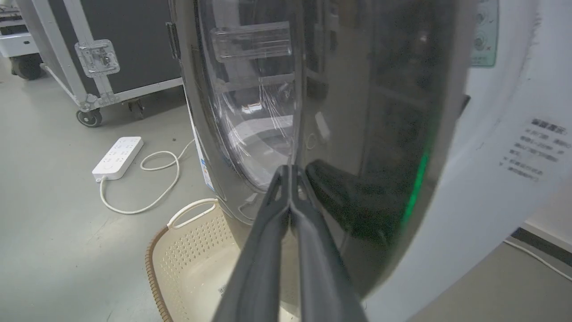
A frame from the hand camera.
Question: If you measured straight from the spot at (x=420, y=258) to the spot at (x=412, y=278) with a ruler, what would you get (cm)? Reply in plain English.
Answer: The distance of the spot at (x=420, y=258) from the spot at (x=412, y=278) is about 4.5 cm.

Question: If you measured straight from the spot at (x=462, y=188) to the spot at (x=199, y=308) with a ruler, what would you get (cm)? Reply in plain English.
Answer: The distance of the spot at (x=462, y=188) from the spot at (x=199, y=308) is about 52.7 cm.

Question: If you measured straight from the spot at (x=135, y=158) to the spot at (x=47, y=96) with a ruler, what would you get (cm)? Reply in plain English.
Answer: The distance of the spot at (x=135, y=158) from the spot at (x=47, y=96) is about 108.2 cm.

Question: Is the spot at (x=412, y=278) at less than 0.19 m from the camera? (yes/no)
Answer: No

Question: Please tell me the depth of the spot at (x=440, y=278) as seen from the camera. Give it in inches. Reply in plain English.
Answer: The spot at (x=440, y=278) lies at roughly 10.4 in from the camera.

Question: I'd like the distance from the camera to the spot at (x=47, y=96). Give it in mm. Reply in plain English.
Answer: The distance between the lens and the spot at (x=47, y=96) is 1303 mm.

